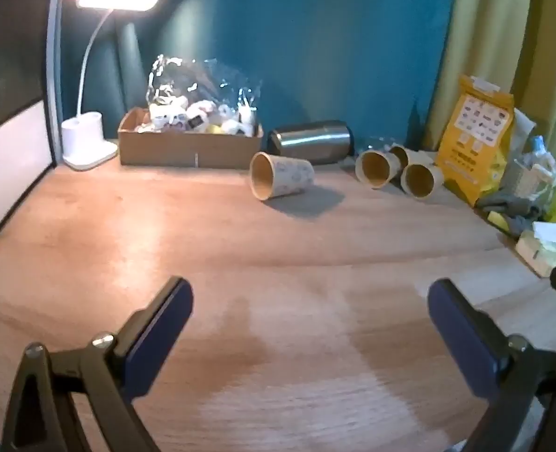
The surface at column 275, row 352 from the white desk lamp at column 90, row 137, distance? 0.482 metres
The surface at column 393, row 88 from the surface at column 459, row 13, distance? 0.277 metres
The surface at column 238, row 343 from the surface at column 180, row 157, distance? 0.343 metres
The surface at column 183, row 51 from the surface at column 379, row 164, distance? 0.440 metres
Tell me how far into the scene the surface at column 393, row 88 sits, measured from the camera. 0.564 metres
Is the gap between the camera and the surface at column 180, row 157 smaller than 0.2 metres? no
